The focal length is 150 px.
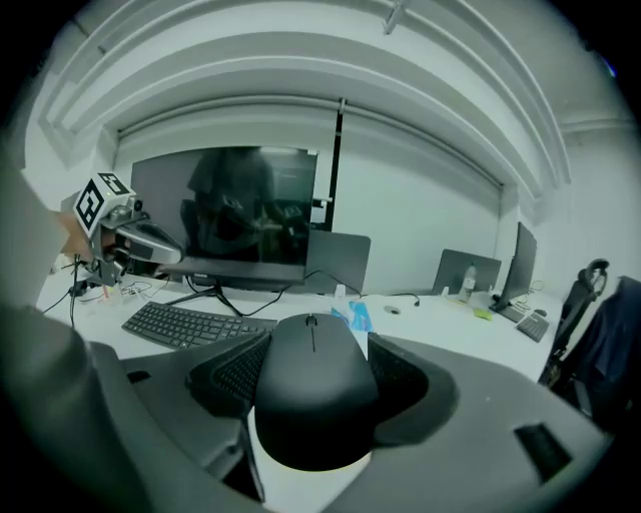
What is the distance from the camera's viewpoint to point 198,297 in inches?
16.75

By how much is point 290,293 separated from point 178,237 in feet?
1.38

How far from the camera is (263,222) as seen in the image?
36.5 centimetres

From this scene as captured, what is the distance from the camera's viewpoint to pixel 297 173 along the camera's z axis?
0.34 meters

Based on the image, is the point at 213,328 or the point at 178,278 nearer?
the point at 213,328

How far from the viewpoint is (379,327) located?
0.42 metres

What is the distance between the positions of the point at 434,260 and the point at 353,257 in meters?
0.77

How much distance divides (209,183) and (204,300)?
361 millimetres

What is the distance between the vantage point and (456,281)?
63.8 centimetres

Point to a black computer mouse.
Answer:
(311, 385)

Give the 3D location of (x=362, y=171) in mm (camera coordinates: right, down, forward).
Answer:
(234, -477, 751)

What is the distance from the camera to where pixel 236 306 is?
44.2 cm

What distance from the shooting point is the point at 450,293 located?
653mm

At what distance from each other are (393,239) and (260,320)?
2.669 feet

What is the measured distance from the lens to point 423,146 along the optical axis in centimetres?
74.7

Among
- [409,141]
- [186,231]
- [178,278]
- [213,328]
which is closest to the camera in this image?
[213,328]

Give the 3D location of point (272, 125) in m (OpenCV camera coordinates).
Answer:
(-0.249, -0.710, 0.637)

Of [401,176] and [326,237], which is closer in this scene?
[326,237]
